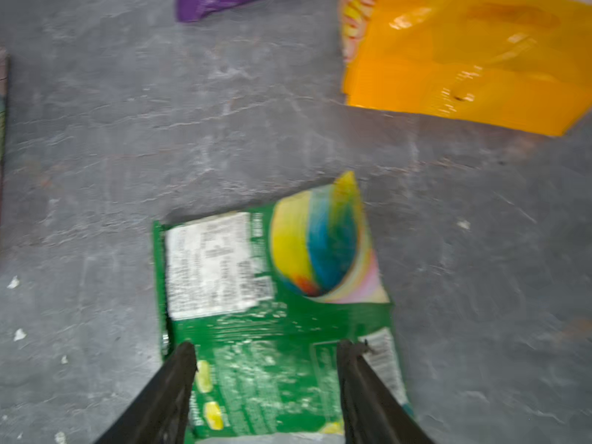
Pulling the purple snack packet seen at <188, 14> toward the side edge of the photo it's farthest from: right or left? right
Looking through the wrist camera, on which side of the gripper would you not find the purple snack packet seen at <188, 14>: right or left? right
